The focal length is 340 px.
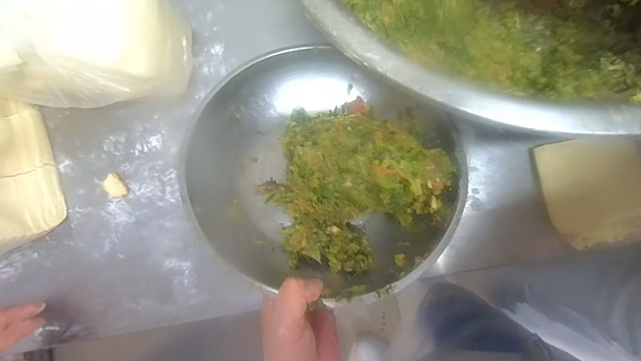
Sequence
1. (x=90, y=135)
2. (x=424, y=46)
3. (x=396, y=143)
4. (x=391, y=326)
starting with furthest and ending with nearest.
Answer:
(x=391, y=326) → (x=90, y=135) → (x=424, y=46) → (x=396, y=143)

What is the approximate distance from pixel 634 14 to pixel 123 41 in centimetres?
55.8

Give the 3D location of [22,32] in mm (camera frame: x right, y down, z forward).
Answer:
(-331, -164, 379)

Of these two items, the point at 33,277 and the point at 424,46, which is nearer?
the point at 424,46

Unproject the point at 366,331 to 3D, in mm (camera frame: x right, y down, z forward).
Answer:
(157, 511, 1160)

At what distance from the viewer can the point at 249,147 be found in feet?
1.166

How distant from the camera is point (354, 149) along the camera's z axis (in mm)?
285

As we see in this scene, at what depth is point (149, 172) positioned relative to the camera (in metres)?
0.480

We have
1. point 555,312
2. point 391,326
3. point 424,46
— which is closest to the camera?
point 424,46

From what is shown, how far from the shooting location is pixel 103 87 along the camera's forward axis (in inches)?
16.16

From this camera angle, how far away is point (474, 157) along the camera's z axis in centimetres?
41.7

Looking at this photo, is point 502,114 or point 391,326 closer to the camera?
point 502,114

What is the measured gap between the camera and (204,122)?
327 millimetres

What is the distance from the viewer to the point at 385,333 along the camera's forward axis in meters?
1.166

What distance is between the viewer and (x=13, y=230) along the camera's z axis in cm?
44.7

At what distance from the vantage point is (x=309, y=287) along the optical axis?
0.257 metres

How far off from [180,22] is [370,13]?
277 mm

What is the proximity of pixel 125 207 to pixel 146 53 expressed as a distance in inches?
8.43

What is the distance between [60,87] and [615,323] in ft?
2.768

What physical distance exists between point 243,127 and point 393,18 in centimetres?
17.7

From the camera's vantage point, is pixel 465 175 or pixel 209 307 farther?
pixel 209 307

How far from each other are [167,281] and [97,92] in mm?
254

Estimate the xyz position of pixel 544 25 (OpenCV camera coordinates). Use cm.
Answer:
(24.5, -17.0, 37.4)
